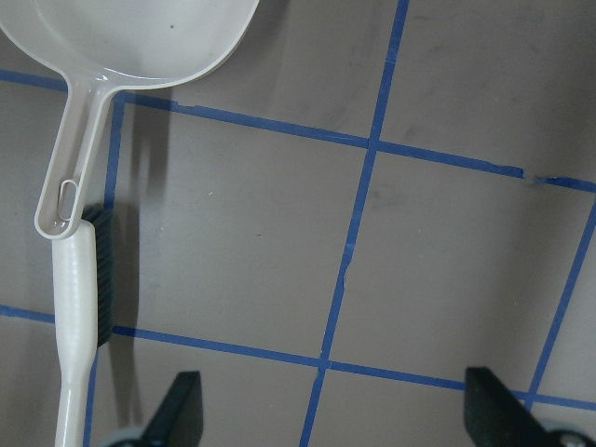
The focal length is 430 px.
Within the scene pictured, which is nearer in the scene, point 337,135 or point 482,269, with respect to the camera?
point 337,135

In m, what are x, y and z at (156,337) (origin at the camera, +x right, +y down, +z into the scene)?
(-0.155, 0.124, 0.455)

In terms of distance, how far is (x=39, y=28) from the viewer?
37.8 cm

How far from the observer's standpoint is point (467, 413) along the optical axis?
0.145 meters

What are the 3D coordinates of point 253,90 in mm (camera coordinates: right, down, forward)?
(-47, -122, 404)

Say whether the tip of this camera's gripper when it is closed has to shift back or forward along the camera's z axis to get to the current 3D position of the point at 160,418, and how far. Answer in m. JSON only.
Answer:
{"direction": "back", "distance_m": 0.046}

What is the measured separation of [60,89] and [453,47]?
1.215 ft

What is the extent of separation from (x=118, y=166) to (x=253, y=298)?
18.7 centimetres

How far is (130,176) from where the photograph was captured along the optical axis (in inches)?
16.52

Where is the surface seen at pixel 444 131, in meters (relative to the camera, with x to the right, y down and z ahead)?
(0.136, -0.086, 0.415)

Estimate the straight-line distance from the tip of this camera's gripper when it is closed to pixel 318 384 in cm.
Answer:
33.3

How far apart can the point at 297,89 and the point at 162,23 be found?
13.5cm

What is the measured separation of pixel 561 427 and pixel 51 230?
0.565 m

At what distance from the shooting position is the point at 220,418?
0.477m

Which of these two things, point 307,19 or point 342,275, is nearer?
point 307,19

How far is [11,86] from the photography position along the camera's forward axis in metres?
0.401

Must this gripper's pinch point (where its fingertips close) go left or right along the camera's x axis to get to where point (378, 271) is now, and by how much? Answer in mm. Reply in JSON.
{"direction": "right", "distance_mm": 67}

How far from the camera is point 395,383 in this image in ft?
1.547

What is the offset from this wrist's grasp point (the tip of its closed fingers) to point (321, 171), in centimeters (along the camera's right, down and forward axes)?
(0.7, -10.8, 26.2)

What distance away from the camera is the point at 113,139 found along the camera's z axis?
412 millimetres

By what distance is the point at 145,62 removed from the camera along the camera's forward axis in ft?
1.301

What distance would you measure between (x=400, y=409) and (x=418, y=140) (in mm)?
295

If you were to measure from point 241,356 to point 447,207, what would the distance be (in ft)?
0.871

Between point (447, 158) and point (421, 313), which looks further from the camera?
point (421, 313)

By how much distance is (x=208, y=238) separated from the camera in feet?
1.423
